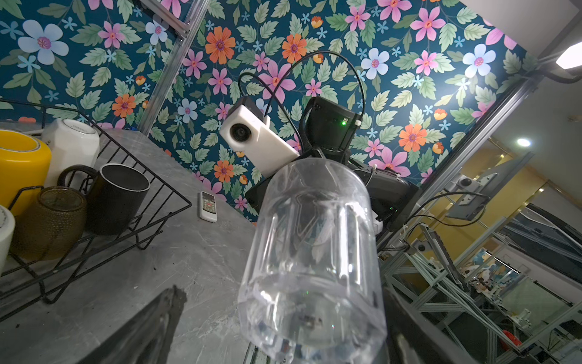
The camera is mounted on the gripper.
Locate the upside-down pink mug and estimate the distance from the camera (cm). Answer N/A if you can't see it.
N/A
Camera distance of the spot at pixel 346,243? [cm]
9.9 cm
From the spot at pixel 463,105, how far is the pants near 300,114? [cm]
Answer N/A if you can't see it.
N/A
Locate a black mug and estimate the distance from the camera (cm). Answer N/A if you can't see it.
116,198, 34.3 cm
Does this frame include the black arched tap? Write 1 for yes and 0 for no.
0
